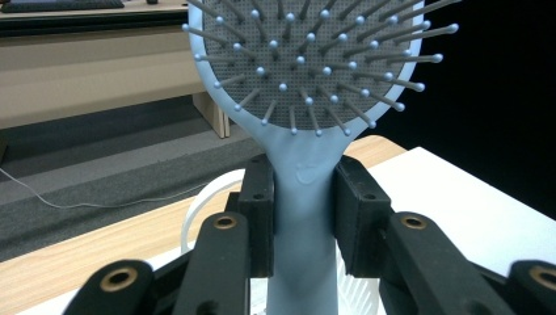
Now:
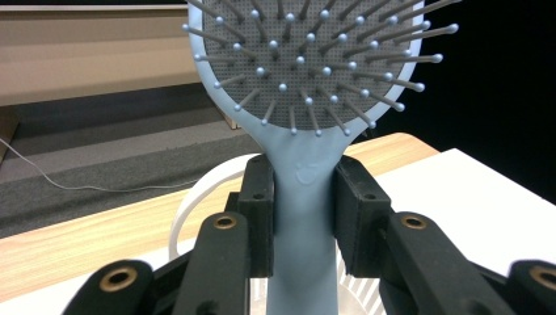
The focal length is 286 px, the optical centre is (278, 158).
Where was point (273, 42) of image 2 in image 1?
moved
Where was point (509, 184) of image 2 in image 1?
[464, 175]
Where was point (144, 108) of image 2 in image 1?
[133, 122]
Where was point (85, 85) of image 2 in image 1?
[74, 105]
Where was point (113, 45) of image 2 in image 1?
[99, 64]
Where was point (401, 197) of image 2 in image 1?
hidden
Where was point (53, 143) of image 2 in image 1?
[43, 164]
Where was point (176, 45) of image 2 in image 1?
[161, 60]
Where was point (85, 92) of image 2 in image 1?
[74, 111]
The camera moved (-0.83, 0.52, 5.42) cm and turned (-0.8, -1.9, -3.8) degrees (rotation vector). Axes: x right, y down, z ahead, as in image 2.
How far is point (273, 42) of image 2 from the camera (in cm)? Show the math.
In image 1: it moved, so can't triangulate
Estimated depth ≈ 7.6 cm
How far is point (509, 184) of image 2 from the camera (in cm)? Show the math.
In image 1: (464, 175)
Lens distortion: small
With the camera's turn undone = (464, 175) rotated by (0.8, 1.9, 3.8) degrees = (476, 184)
Disparity in x = 476 - 509 = -33 px
Pixels from centre = 476 - 278 = 198 px
Depth = (focal length * move right - pixels from centre * move ahead) / disparity = (286 * (-0.83) - 198 * 5.42) / (-33) = (-237.38 - 1073.16) / (-33) = -1310.54 / (-33) = 39.7 cm
